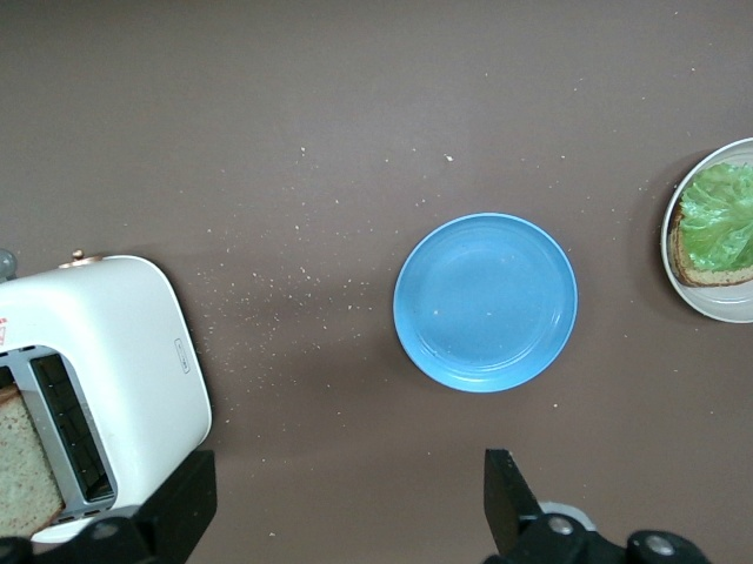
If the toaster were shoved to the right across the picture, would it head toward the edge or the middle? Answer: The middle.
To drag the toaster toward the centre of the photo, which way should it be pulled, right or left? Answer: Right.
